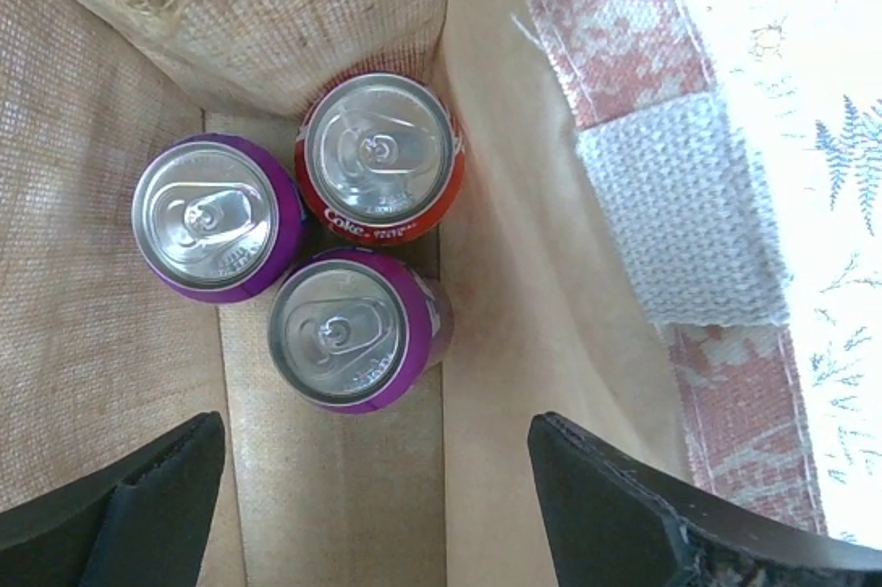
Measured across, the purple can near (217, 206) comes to 2.4 inches.
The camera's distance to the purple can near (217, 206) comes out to 9.0 inches.
